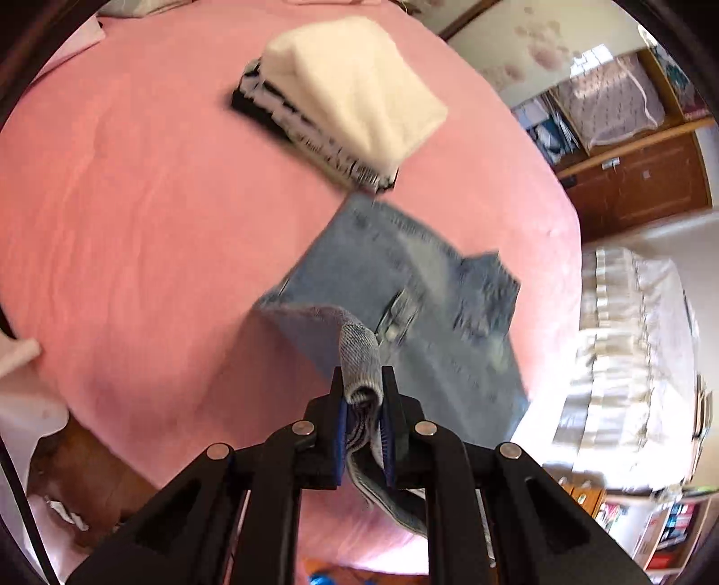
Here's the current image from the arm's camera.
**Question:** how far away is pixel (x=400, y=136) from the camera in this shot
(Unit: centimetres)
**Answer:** approximately 32.1 centimetres

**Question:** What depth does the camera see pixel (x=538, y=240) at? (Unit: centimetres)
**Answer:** approximately 72.6 centimetres

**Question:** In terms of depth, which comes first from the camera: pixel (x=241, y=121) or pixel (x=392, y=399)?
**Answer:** pixel (x=392, y=399)

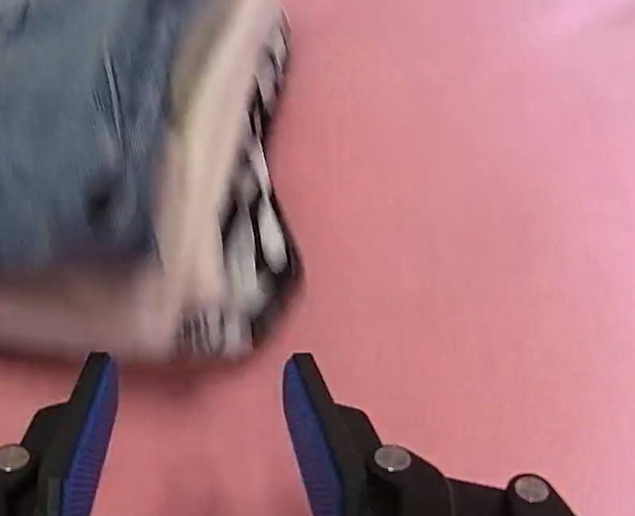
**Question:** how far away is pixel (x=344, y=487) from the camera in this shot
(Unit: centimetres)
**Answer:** approximately 8.2 centimetres

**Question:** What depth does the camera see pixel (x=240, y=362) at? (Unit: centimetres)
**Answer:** approximately 21.9 centimetres

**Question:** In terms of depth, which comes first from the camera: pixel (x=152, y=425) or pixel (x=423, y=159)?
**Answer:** pixel (x=152, y=425)

